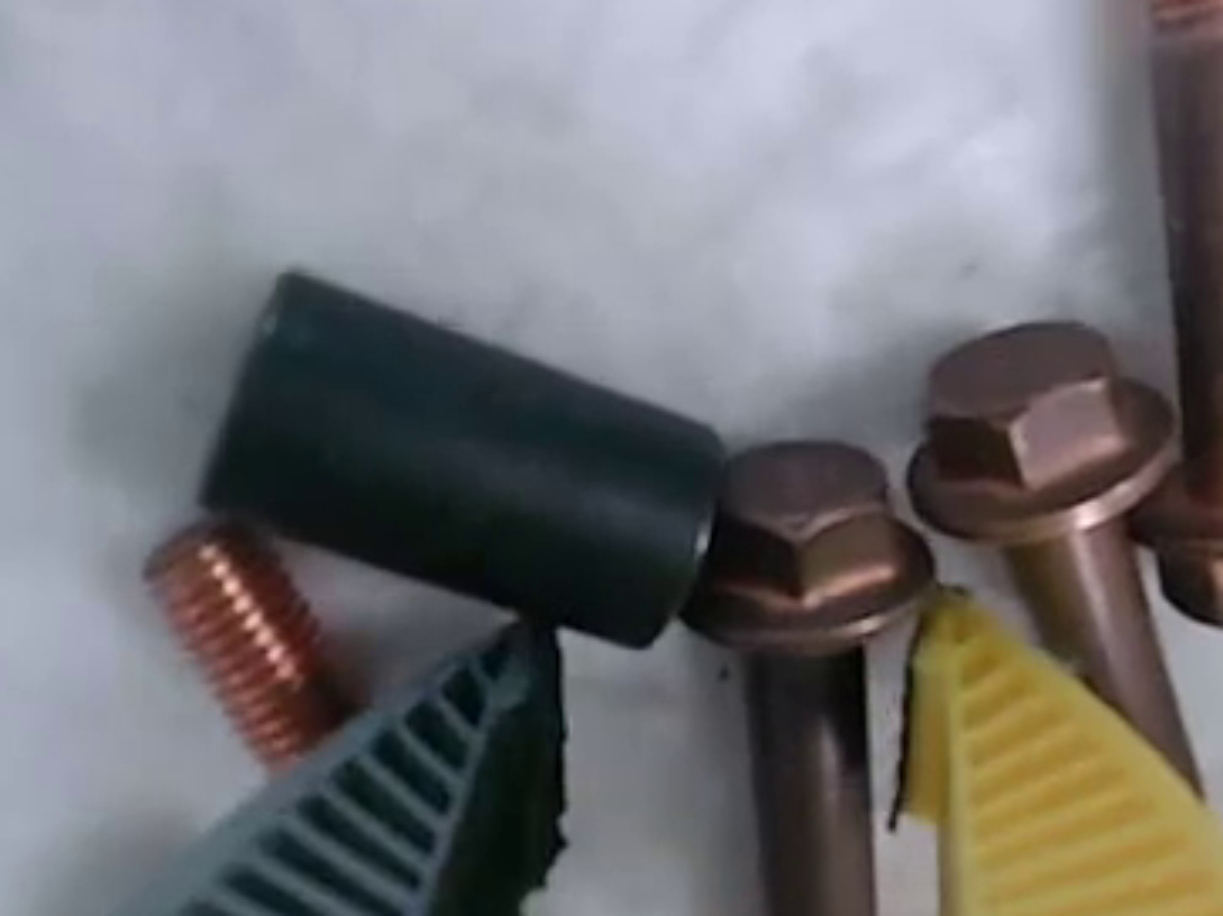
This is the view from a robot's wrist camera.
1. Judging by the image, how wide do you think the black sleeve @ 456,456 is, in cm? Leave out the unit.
1.9
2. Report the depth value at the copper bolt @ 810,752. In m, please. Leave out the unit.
0.126
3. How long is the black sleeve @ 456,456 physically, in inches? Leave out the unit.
1.4
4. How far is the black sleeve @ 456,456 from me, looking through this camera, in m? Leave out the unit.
0.109
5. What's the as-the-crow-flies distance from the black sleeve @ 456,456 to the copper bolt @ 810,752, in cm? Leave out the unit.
4.1
